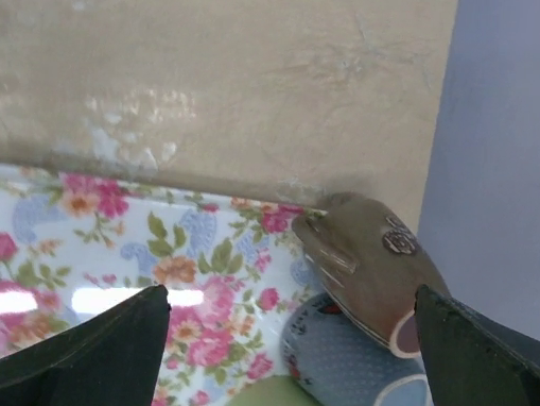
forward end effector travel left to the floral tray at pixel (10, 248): 7.1 centimetres
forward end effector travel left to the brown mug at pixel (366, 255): 8.6 centimetres
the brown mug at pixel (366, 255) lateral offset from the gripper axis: 4.2 centimetres to the right
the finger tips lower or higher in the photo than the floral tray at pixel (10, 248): lower
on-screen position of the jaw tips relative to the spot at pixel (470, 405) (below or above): above
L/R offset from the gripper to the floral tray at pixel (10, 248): 14.0 centimetres to the left
